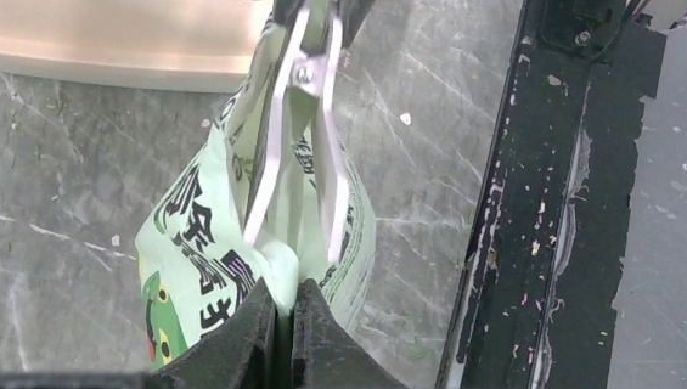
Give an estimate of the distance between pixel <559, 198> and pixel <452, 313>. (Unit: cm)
12.9
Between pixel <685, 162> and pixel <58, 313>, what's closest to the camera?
pixel <58, 313>
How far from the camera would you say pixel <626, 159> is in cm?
44.3
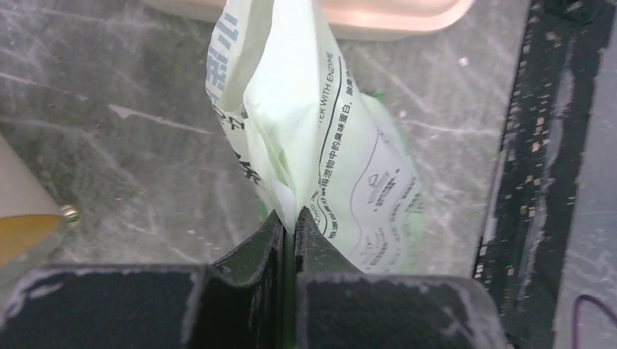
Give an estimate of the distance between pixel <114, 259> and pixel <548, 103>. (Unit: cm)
53.3
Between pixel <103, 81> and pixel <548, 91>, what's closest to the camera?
pixel <103, 81>
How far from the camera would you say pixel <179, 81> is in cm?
31.6
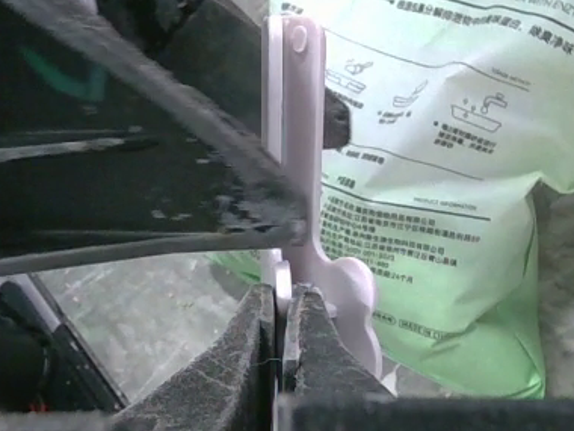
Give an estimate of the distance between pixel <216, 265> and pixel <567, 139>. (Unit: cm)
27.4
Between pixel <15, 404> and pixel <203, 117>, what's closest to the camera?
pixel <203, 117>
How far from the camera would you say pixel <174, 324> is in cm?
48.6
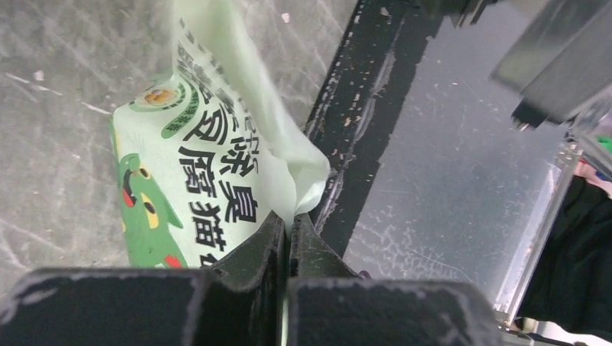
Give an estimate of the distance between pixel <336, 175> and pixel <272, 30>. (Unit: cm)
18.9
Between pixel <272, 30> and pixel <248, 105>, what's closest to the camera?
pixel <248, 105>
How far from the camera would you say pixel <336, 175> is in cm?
42.6
